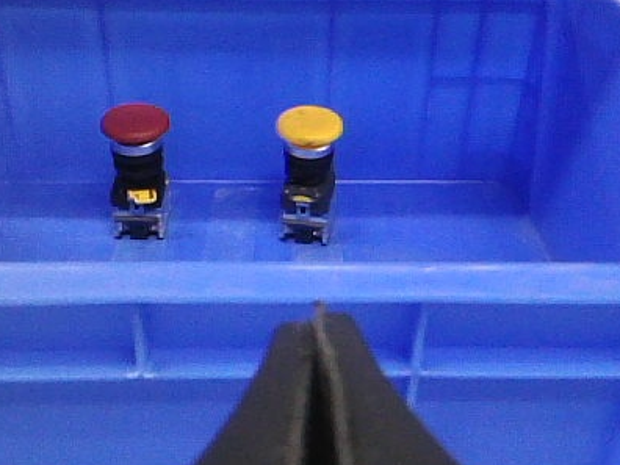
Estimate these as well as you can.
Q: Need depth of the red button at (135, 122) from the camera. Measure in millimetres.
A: Around 406 mm.
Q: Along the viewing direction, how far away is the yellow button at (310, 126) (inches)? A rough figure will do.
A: Around 16 in.
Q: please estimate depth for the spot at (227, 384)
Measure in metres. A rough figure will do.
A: Around 0.19 m.
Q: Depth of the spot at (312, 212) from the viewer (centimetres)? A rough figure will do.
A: Around 42 cm.
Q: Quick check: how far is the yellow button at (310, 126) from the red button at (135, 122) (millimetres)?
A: Around 94 mm.
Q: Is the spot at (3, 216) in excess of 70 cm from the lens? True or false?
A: False.
